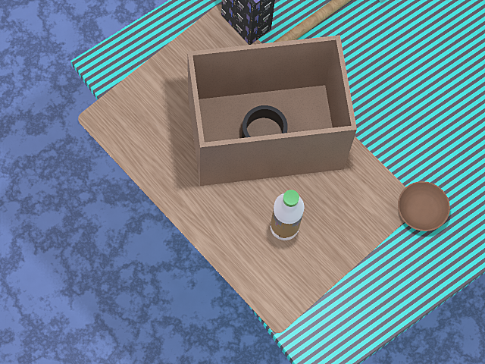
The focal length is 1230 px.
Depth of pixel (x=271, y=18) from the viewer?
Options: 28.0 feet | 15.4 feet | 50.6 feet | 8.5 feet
8.5 feet
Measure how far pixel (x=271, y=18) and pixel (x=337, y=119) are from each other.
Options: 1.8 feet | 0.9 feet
0.9 feet
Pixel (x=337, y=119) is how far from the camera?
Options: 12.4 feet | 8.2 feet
8.2 feet
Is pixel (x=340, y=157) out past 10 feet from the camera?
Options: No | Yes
No
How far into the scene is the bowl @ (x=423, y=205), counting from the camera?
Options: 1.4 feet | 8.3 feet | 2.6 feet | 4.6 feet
8.3 feet
